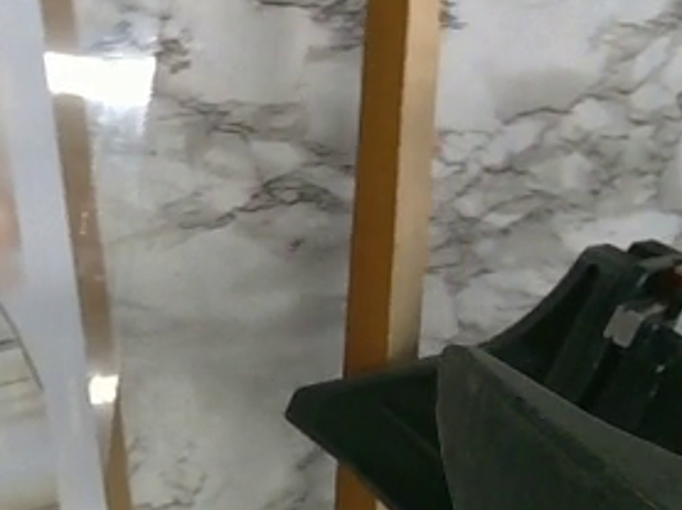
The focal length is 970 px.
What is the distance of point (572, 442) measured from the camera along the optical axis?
10.8cm

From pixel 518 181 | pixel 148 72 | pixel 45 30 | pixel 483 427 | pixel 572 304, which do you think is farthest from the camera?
pixel 518 181

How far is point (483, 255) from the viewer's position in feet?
1.378

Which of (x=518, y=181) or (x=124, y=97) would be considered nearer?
(x=124, y=97)

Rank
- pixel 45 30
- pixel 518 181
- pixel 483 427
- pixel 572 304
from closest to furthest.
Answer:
pixel 483 427 < pixel 572 304 < pixel 45 30 < pixel 518 181

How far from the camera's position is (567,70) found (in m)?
0.434

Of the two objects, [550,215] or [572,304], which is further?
[550,215]

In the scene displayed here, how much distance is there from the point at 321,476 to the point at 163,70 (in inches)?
6.71

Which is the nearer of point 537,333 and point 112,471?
point 537,333

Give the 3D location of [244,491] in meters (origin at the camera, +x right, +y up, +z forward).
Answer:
(-0.037, -0.090, 0.366)

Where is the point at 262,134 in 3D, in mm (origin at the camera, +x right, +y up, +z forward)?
(-29, 44, 352)

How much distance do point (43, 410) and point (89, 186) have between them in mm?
77

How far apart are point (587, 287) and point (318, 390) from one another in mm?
97

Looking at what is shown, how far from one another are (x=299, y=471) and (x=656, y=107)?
0.238 meters

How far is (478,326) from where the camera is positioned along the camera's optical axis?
16.65 inches

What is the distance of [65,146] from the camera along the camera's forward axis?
1.016 ft

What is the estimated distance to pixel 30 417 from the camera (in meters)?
0.313

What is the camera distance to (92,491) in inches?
12.95

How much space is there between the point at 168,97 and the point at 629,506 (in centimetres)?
26.4

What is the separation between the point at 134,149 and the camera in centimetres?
32.4

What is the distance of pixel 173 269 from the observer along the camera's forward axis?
0.338 m

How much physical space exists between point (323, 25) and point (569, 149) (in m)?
0.137

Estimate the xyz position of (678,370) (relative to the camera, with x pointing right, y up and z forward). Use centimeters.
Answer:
(8.5, -2.9, 26.2)
